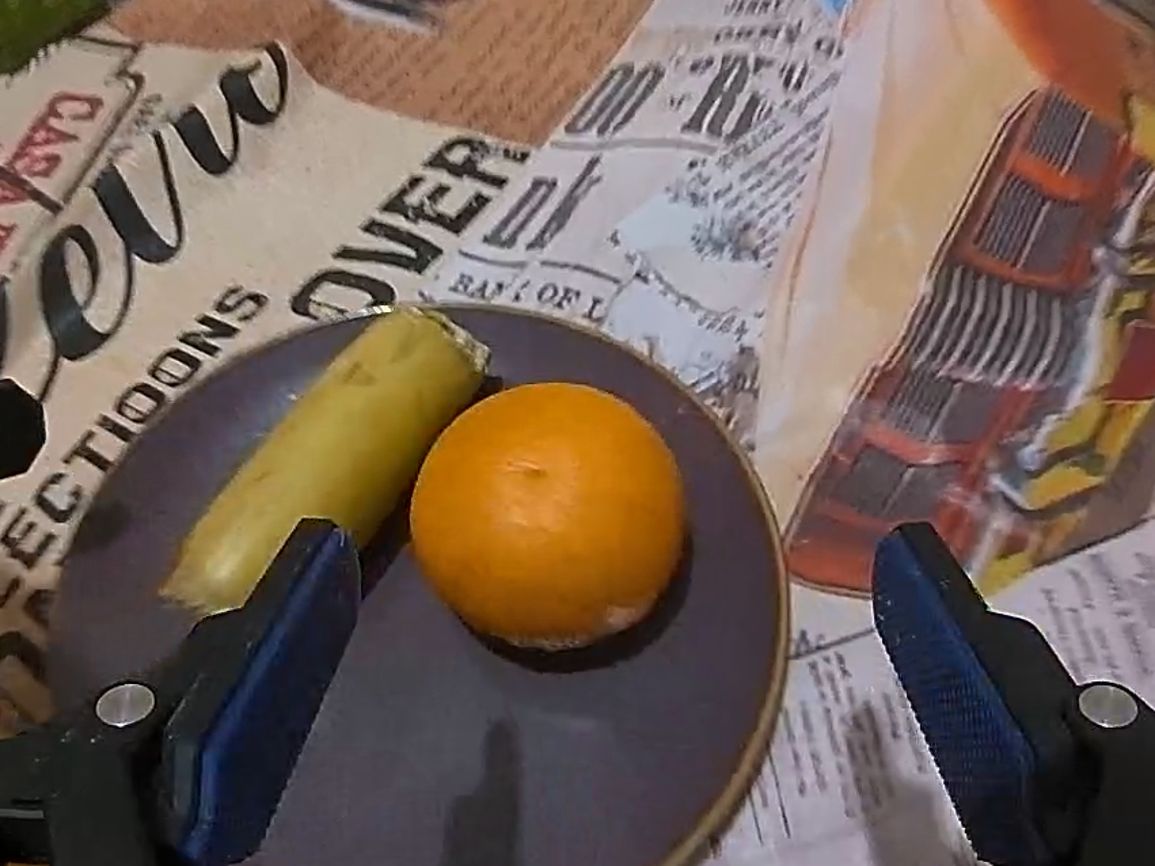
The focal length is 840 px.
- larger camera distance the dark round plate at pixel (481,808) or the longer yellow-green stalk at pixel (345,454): the longer yellow-green stalk
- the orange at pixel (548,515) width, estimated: 6.4 cm
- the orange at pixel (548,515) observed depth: 17.8 cm
